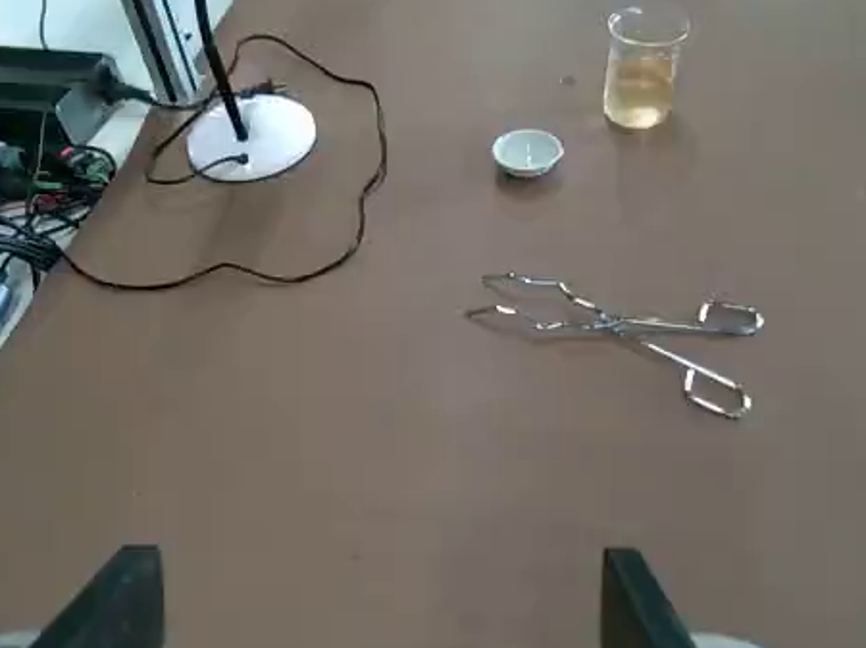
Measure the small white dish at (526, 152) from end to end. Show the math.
True size ≈ 6.7 cm
Edge pixels: (493, 153), (562, 153)
Apparent size = 562 - 493 = 69 px
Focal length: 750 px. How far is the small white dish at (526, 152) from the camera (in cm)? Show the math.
Depth = focal length × true size / apparent size = 750 × 6.7 / 69 = 72.8 cm
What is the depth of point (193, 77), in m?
0.872
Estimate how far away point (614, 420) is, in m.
0.550
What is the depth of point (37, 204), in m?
0.759
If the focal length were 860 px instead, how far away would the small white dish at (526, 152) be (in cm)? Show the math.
Depth = focal length × true size / apparent size = 860 × 6.7 / 69 = 83.5 cm
